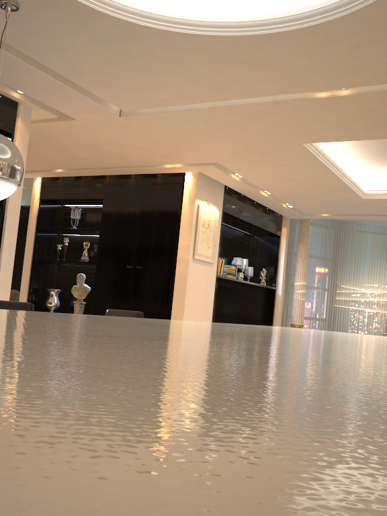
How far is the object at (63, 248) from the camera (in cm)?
902.1
